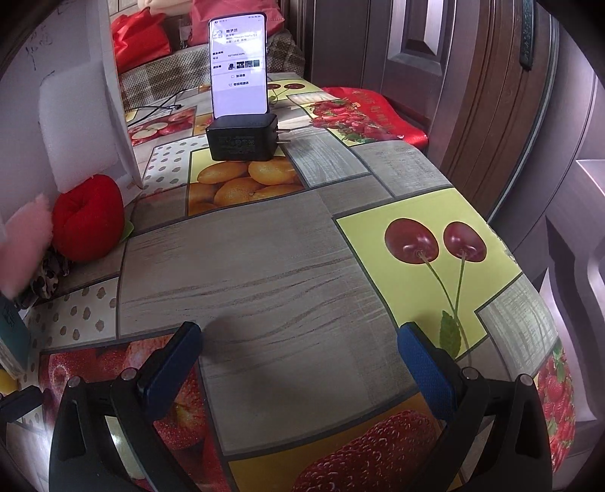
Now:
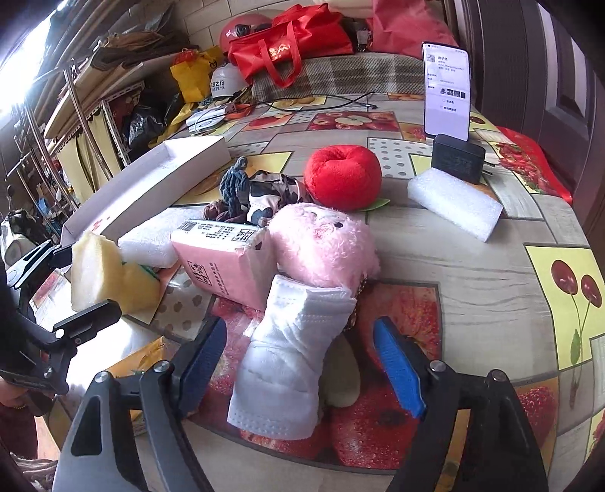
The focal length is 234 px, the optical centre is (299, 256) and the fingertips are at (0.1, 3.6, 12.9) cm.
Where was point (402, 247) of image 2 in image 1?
[147, 286]
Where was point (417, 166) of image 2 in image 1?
[195, 165]
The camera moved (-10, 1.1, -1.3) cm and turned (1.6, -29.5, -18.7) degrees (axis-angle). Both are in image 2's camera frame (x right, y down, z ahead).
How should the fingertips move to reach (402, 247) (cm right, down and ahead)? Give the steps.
In image 1: (147, 286)
Lens distortion: too large to triangulate
Depth: about 16.7 cm
Right of the camera: about 7.9 cm
Down from the camera: about -0.7 cm
From the fingertips = (right, down, depth) - fingertips = (7.9, -0.7, 16.7) - (0.1, 3.6, 12.9) = (7.8, -4.3, 3.8) cm
Between the fingers? no
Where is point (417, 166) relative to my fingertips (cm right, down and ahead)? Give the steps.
In image 1: (195, 165)
Lens distortion: too large to triangulate
Depth: about 24.0 cm
Right of the camera: about 14.1 cm
Down from the camera: about -10.8 cm
From the fingertips = (right, down, depth) - fingertips = (14.1, -10.8, 24.0) - (0.1, 3.6, 12.9) = (14.0, -14.4, 11.1) cm
Between the fingers? no
